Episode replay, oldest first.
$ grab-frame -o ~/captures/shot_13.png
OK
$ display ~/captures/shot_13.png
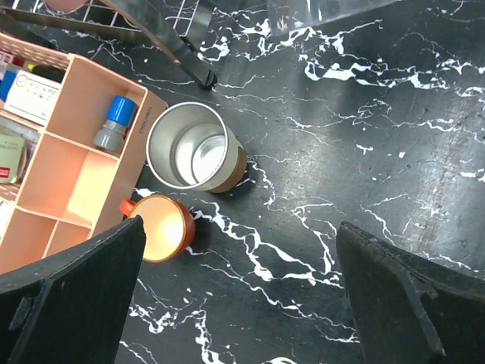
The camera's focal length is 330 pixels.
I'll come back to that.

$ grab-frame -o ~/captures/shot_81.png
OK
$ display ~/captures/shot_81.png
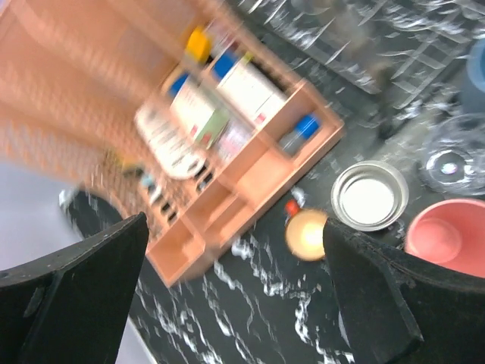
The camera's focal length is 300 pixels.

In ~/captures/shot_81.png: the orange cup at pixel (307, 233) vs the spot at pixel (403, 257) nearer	the spot at pixel (403, 257)
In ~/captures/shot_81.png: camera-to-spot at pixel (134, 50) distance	469 mm
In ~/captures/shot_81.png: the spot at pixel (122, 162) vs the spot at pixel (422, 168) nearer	the spot at pixel (422, 168)
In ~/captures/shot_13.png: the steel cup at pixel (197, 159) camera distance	368 mm
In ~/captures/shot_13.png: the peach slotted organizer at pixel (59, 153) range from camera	346 mm
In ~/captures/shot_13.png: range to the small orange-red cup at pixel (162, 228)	315 mm
